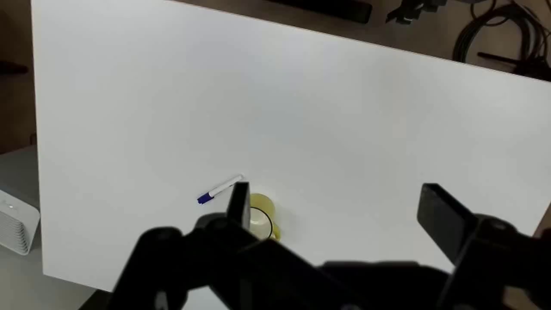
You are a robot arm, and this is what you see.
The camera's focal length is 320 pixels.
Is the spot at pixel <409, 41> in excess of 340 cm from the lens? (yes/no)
No.
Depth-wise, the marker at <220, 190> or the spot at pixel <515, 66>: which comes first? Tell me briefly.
The marker at <220, 190> is the nearer one.
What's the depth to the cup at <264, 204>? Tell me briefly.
The depth is 74 cm.
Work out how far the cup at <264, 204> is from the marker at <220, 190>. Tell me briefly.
Approximately 12 cm.
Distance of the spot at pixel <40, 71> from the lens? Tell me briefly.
73 cm from the camera.
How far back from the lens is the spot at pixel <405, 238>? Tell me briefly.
The camera is 77 cm from the spot at pixel <405, 238>.
